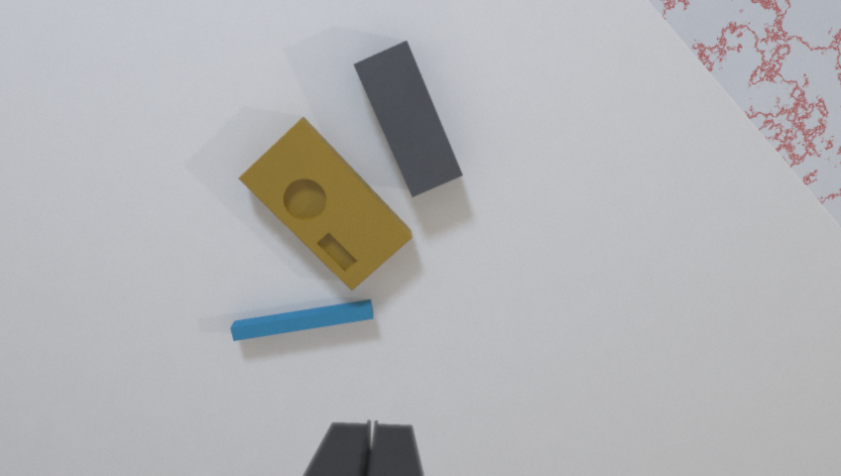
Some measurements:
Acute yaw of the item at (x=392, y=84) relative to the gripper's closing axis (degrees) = 65
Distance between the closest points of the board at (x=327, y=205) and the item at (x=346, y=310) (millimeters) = 12
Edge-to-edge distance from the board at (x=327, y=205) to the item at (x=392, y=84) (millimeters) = 15
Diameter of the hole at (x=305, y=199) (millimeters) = 23
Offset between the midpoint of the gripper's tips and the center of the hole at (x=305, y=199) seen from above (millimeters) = 38
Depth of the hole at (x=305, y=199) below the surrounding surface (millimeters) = 5
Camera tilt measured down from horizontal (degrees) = 74
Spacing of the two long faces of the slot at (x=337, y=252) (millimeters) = 9
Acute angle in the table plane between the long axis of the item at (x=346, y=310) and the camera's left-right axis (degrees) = 8
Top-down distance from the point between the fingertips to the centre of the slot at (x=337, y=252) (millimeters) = 38
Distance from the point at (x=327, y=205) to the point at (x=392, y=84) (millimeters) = 72
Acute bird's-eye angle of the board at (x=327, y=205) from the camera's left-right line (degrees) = 48
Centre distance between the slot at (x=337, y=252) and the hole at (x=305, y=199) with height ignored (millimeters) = 34
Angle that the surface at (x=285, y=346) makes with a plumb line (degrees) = 90
